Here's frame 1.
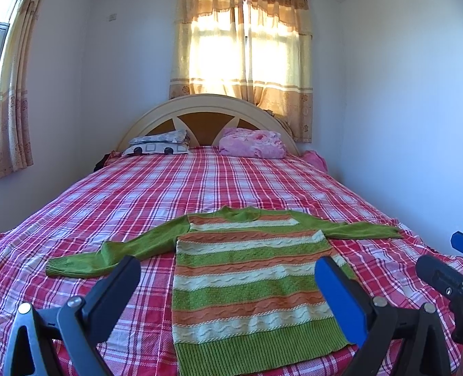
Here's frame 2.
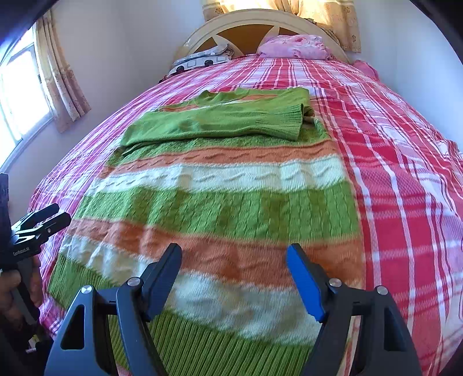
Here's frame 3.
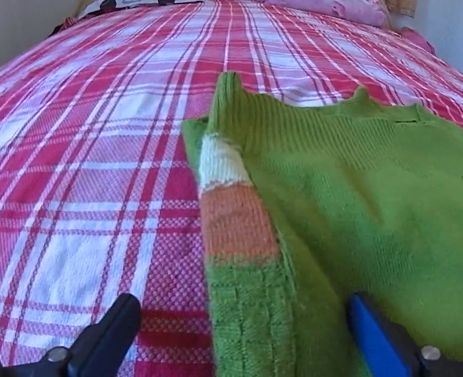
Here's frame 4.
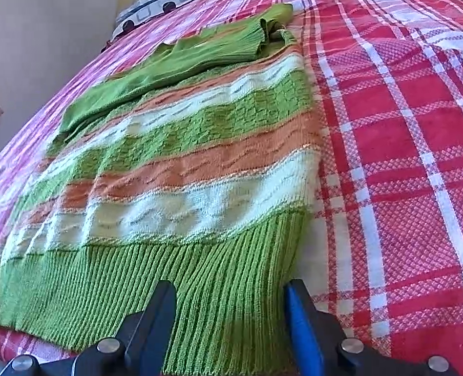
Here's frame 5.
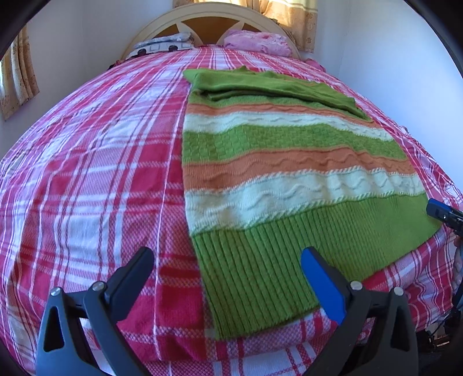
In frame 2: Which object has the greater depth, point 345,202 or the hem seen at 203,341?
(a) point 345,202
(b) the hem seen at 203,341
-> a
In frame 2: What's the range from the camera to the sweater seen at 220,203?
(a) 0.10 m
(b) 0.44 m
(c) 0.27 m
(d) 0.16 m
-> d
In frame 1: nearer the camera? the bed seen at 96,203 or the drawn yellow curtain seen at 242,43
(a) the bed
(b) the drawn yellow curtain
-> a
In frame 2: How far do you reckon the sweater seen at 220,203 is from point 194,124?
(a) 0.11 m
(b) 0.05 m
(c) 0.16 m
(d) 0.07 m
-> c
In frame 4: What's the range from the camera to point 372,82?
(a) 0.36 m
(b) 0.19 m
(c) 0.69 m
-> b
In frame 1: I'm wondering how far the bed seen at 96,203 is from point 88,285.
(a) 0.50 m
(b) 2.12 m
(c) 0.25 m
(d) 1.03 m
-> a
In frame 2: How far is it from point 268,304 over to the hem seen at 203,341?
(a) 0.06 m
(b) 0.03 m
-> a
